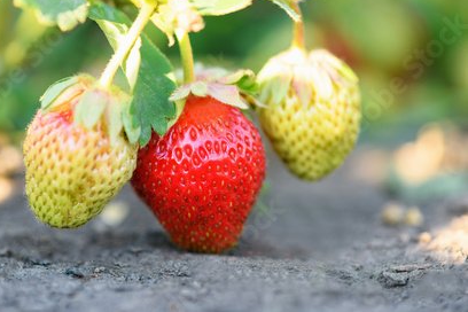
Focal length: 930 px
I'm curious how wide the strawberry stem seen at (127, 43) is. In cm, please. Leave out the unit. 0.3
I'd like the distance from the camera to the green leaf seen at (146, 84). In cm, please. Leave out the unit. 24.0
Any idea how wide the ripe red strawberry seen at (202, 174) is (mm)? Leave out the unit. 33
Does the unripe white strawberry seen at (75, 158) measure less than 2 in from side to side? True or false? true
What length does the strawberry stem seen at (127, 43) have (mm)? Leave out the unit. 25
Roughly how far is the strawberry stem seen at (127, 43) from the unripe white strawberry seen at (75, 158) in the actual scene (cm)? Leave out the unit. 3.1
